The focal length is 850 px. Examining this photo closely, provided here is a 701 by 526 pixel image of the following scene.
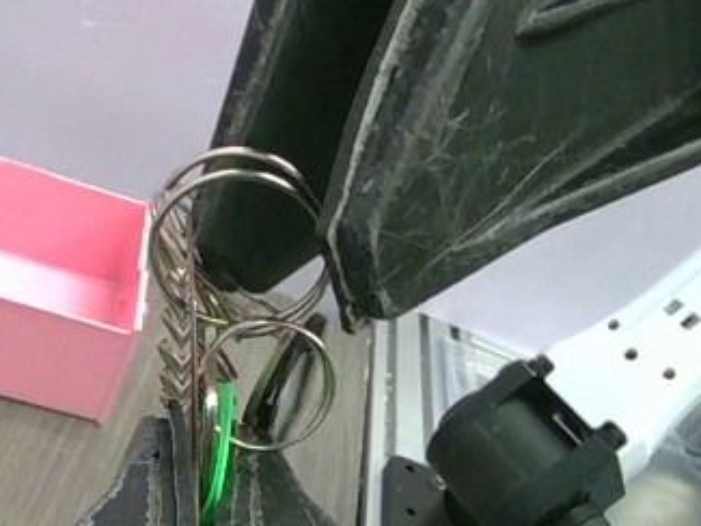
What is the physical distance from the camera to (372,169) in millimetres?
93

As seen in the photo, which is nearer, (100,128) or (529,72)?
(529,72)

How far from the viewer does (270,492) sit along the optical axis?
0.104m

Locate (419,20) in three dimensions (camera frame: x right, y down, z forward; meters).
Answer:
(0.007, -0.026, 0.097)

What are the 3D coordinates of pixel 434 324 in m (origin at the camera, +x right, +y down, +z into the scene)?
(0.072, 0.055, 0.760)

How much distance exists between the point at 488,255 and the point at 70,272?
1.720 feet

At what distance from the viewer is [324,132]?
120mm

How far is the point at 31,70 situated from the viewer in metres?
0.661

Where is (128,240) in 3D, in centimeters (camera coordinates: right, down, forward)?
(-15.4, -1.6, 57.4)

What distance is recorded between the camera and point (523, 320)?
76.5 centimetres

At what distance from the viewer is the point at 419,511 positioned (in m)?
0.523

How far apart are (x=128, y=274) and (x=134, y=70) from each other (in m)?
0.197

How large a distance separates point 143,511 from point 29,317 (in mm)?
368

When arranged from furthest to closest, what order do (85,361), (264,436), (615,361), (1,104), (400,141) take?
(1,104), (85,361), (615,361), (264,436), (400,141)

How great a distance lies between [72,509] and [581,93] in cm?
38.4

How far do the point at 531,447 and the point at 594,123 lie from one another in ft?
0.998

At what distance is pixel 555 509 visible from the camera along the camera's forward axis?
38.8 cm

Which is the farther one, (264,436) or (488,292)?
(488,292)

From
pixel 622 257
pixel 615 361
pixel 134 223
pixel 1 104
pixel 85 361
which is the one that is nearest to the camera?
pixel 615 361

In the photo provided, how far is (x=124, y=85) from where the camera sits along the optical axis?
0.668 metres

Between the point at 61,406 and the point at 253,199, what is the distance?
39.9cm

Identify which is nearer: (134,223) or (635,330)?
(635,330)

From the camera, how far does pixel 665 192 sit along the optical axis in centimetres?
70.6
